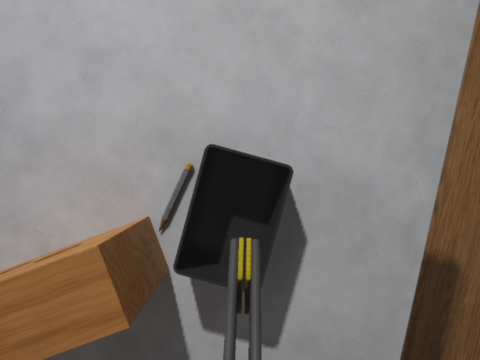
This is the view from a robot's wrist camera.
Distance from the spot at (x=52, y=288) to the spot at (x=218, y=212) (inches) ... 8 inches
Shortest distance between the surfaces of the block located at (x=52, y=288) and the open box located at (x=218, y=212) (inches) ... 1 inch
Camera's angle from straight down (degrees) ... 2°
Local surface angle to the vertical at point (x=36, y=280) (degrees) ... 90°
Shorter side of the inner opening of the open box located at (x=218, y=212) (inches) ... 3 inches
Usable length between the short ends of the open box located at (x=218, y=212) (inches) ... 5 inches
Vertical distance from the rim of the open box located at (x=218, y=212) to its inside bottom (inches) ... 3 inches
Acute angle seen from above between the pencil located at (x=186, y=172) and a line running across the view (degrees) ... 65°
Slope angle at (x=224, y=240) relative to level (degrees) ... 0°
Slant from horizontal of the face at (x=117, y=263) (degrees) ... 90°
